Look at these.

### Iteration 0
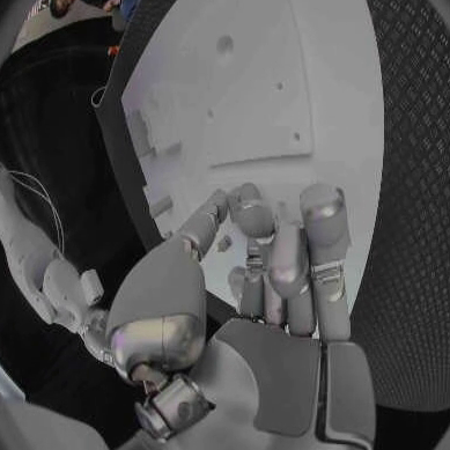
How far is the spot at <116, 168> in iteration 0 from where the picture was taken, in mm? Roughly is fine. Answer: 498 millimetres.

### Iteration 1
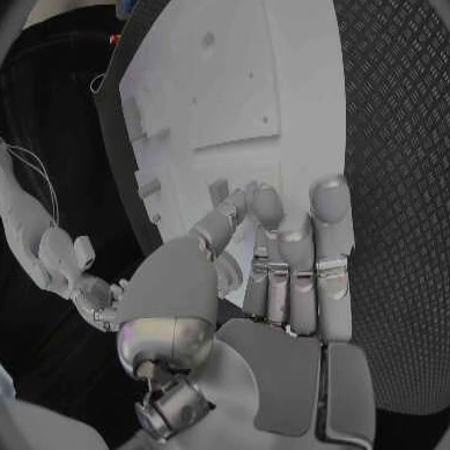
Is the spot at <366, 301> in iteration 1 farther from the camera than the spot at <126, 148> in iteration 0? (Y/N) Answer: N.
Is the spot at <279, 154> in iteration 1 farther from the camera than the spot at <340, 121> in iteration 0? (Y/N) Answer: Y.
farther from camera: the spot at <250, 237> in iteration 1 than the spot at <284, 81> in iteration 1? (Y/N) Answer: Y.
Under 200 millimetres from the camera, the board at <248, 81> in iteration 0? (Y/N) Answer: Y.
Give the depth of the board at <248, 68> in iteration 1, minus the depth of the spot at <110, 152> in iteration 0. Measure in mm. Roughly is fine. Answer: -374 millimetres.
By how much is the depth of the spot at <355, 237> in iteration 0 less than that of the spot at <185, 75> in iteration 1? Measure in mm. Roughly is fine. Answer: 41 millimetres.
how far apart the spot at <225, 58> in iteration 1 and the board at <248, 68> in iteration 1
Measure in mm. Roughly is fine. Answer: 26 millimetres.
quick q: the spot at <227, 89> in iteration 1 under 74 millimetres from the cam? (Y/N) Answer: N.
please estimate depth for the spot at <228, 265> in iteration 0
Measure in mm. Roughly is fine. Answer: 246 millimetres.
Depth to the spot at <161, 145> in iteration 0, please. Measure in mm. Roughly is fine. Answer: 198 millimetres.
